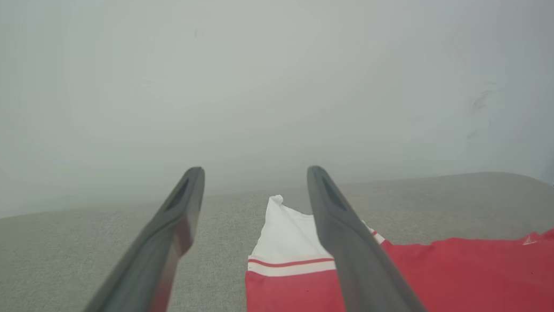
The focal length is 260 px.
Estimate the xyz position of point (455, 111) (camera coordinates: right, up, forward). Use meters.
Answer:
(0.473, 0.120, 0.701)

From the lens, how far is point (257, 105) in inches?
22.34

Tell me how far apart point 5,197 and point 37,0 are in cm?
41.3

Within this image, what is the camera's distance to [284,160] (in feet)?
2.086

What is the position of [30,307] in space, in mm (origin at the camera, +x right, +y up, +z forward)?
(-237, -147, 231)

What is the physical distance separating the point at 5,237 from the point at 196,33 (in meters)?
0.439

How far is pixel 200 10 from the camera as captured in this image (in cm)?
47.3

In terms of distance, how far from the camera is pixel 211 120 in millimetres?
557

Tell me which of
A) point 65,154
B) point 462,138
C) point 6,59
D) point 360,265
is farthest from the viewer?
point 462,138

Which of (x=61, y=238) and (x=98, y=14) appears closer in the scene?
(x=61, y=238)

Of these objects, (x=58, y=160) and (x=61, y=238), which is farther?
(x=58, y=160)

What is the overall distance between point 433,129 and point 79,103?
2.735ft

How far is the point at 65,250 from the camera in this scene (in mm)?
304

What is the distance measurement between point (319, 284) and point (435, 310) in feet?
0.362

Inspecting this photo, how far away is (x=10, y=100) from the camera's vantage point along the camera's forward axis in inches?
17.83

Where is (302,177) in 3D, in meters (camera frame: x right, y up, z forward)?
(0.065, -0.053, 0.667)

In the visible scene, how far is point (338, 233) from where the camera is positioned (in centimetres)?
7.4

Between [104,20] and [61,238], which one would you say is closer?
[61,238]

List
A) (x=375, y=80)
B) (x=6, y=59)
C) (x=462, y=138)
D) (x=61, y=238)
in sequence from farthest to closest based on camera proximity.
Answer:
(x=462, y=138)
(x=375, y=80)
(x=6, y=59)
(x=61, y=238)

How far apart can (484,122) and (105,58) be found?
0.949 metres

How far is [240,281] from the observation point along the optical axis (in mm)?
272

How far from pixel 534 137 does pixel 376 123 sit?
587 mm

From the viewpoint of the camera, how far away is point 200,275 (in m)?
0.277
